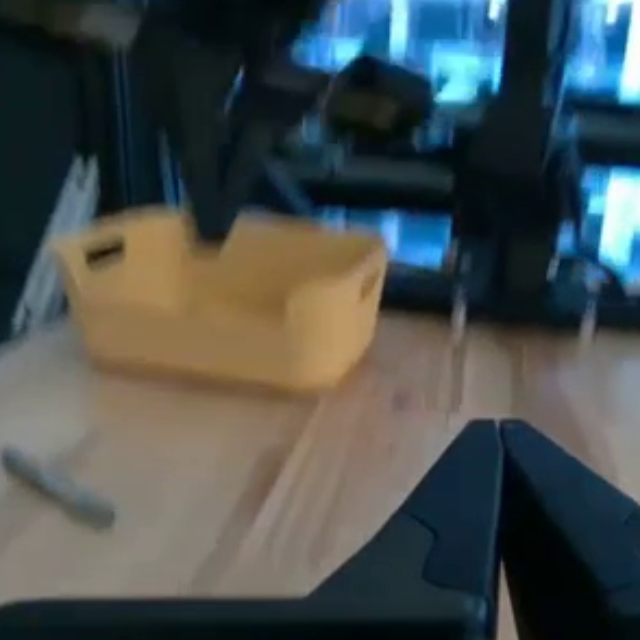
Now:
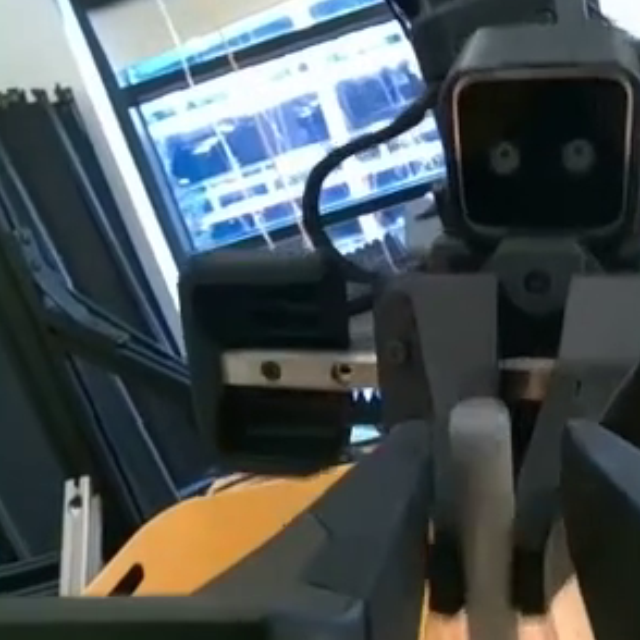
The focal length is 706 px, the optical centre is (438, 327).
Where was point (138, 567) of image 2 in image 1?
[121, 242]
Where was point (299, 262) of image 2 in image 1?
moved
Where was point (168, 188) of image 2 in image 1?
hidden
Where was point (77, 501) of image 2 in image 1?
[79, 178]
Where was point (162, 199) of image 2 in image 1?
hidden
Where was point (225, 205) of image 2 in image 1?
hidden
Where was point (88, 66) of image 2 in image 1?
out of view
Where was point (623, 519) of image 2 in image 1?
on the gripper
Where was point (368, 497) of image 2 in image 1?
on the gripper
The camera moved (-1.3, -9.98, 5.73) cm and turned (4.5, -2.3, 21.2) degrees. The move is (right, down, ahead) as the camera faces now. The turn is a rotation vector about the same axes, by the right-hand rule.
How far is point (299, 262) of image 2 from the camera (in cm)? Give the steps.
Match in image 1: it moved, so can't triangulate
Estimated depth ≈ 19.4 cm
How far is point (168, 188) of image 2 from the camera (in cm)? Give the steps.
Match in image 1: hidden, so can't triangulate
Estimated depth ≈ 334.4 cm
